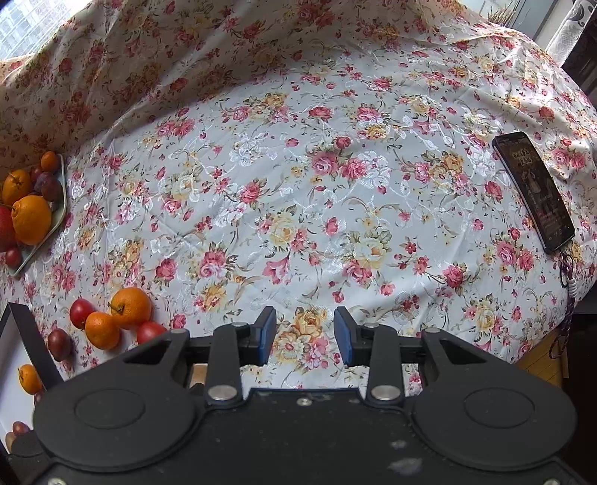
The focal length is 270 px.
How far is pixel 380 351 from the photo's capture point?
75 millimetres

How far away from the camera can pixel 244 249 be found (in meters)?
0.253

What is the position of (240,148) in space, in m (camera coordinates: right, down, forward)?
(-0.071, -0.105, 0.285)

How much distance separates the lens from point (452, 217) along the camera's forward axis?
10.02 inches

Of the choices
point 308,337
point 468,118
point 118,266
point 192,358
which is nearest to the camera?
point 192,358

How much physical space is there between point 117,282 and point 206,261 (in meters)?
0.111

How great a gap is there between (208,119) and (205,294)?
20.9 centimetres

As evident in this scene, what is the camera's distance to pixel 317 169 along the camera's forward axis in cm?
27.3

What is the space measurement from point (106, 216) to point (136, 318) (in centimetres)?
14.0

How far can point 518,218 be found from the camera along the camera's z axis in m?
0.253

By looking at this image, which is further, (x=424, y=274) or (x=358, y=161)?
(x=358, y=161)

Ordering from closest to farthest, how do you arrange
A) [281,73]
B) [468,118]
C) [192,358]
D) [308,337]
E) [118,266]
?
[192,358]
[308,337]
[118,266]
[468,118]
[281,73]

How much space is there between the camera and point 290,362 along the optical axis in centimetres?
22.4

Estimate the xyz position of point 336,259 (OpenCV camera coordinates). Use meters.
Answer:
(0.027, 0.013, 0.248)

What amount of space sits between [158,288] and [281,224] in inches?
5.45

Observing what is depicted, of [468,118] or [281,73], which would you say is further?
[281,73]

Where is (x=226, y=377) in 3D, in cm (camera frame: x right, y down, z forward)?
(-2.0, 3.3, 6.1)

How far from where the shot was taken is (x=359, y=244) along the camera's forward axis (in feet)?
0.823

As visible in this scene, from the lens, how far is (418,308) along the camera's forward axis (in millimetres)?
233

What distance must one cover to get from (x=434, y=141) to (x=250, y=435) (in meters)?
0.323

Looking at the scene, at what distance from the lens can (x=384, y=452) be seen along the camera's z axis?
0.039 meters

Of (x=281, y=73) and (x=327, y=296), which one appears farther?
(x=281, y=73)

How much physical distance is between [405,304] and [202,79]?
0.358m
